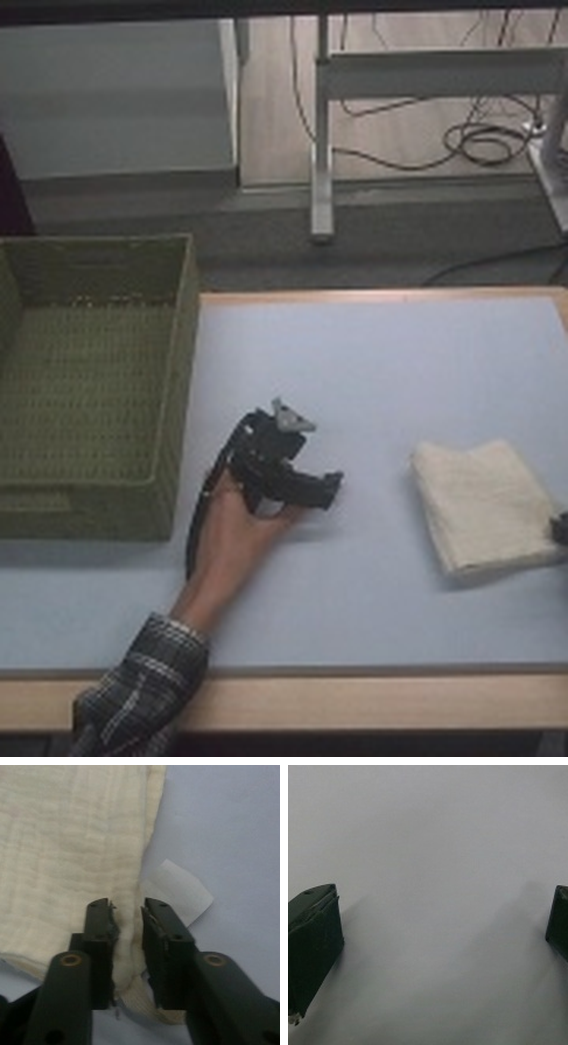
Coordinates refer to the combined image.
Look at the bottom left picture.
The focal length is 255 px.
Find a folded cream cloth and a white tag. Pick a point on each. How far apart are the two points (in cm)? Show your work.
Folded cream cloth: pixel (15, 864), depth ~ 13.6 cm
White tag: pixel (177, 890), depth ~ 13.4 cm
Offset across the image ~ 8.7 cm
Depth offset = 13.6 - 13.4 = 0.2 cm
Distance = sqrt(offset across the image**2 + depth offset**2) = sqrt(8.7**2 + 0.2**2) = 8.7 cm
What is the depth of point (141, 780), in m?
0.151
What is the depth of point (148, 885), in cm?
12.2
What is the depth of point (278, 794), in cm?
15.3
